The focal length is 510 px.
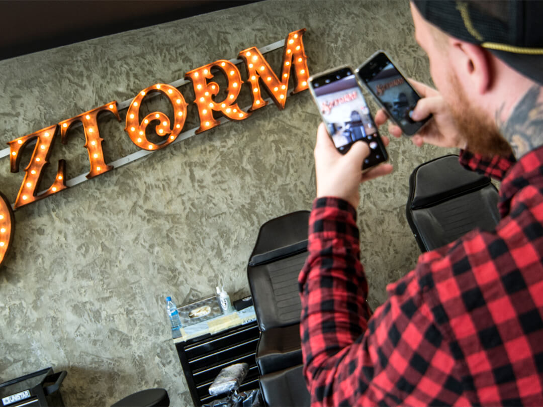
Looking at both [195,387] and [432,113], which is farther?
[195,387]

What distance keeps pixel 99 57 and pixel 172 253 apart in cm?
152

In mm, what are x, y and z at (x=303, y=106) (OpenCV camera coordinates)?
(248, -750, 3918)

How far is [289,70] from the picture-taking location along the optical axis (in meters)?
3.79

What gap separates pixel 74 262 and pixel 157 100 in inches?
52.2

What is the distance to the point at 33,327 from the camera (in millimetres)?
3687

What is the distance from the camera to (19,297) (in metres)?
3.67

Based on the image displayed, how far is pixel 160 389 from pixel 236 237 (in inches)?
66.3

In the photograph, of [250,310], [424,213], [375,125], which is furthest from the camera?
[250,310]

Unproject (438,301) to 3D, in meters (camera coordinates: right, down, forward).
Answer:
(0.19, 0.11, 0.56)

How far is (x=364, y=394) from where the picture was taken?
2.08 ft

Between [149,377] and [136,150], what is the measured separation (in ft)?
5.54

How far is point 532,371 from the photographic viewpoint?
21.5 inches

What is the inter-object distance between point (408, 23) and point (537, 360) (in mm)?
3906

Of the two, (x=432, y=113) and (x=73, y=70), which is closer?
(x=432, y=113)

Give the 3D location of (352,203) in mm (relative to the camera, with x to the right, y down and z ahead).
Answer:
(126, 0, 785)

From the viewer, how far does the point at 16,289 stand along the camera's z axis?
3.67m

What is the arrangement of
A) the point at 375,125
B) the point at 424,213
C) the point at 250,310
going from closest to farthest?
the point at 375,125
the point at 424,213
the point at 250,310

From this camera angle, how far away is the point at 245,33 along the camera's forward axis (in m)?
3.85

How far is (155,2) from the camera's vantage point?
11.0 feet

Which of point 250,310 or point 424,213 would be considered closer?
point 424,213

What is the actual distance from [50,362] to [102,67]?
2165 millimetres

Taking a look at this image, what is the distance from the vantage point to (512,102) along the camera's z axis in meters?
0.63
